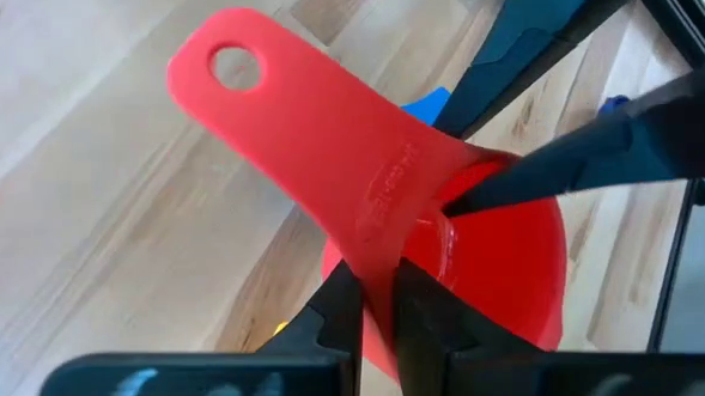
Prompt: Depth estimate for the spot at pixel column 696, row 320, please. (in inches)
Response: 18 inches

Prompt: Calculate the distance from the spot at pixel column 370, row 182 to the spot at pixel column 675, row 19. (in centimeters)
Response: 63 centimeters

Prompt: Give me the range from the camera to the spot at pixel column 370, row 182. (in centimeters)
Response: 9 centimeters

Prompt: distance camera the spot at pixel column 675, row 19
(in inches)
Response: 20 inches

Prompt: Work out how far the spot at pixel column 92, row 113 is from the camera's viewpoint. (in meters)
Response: 0.21 meters

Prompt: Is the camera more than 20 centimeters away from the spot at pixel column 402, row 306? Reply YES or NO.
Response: NO

